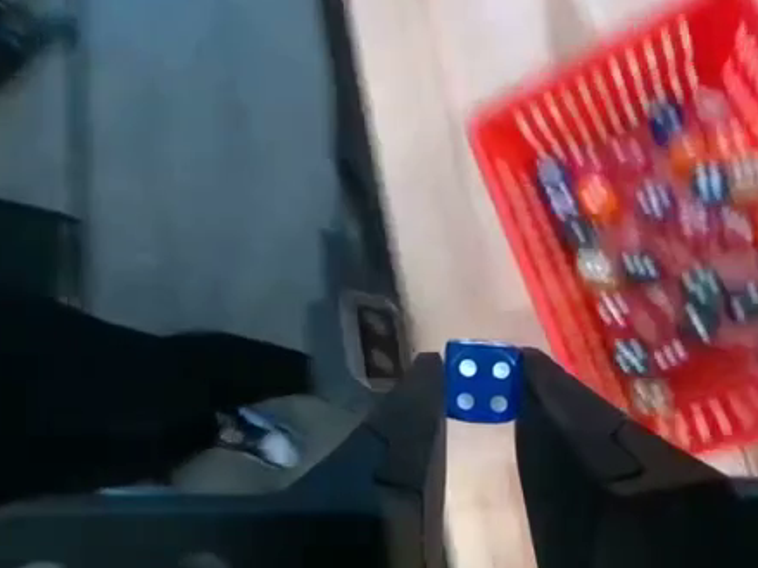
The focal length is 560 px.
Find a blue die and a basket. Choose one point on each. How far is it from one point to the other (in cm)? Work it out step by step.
Blue die: pixel (484, 361), depth ≈ 9.8 cm
Basket: pixel (713, 45), depth ≈ 22.0 cm
Difference across the image ≈ 14.8 cm
Depth difference = 22.0 - 9.8 = 12.2 cm
Total distance = √(difference across the image² + depth difference²) = √(14.8² + 12.2²) = 19.2 cm
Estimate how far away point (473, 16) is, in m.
0.32
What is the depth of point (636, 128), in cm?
25.6
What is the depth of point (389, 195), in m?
0.33
